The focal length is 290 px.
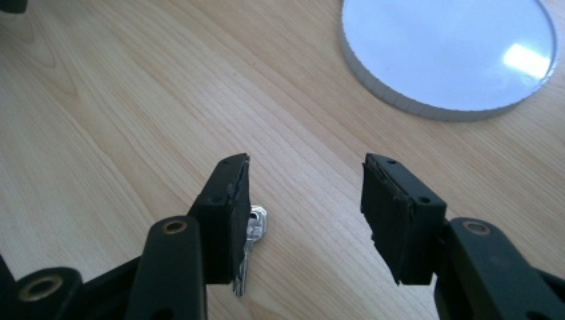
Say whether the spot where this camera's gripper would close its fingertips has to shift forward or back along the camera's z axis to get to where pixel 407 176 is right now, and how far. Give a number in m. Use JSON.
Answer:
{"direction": "back", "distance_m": 0.029}

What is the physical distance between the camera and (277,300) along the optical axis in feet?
0.579

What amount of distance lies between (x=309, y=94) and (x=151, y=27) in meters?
0.158

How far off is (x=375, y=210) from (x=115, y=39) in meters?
0.270

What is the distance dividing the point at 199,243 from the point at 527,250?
21.5 centimetres

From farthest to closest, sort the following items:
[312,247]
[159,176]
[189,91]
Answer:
1. [189,91]
2. [159,176]
3. [312,247]

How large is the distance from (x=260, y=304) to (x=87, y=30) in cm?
27.5

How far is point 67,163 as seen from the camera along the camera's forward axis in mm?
213

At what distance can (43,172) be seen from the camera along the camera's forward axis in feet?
0.693

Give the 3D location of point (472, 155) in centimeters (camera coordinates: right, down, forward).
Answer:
(13.7, -0.3, 20.7)

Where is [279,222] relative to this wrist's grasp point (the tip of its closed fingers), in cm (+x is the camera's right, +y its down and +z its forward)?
(-1.1, 3.5, 8.1)

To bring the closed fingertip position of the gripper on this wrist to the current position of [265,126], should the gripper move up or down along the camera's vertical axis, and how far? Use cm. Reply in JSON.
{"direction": "up", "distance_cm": 3.2}

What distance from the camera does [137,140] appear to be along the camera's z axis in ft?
0.716

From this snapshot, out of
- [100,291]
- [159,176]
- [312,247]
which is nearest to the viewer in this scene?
[100,291]

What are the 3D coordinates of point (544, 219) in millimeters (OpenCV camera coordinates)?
(173, 39, 189)

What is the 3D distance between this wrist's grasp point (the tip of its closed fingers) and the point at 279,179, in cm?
9.3

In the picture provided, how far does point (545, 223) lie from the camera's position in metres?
0.188

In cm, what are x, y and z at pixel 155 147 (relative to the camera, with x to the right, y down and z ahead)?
(-9.5, -0.9, 21.6)

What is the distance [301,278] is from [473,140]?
0.158 meters

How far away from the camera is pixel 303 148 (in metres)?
0.212

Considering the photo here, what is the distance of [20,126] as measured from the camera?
0.741 ft

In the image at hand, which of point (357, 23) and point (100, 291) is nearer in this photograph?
point (100, 291)

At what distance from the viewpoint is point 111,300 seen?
0.060m

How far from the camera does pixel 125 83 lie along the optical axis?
238mm

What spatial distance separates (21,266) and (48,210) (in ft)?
0.122

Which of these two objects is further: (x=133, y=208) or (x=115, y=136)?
(x=115, y=136)

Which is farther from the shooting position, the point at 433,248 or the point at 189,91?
the point at 189,91
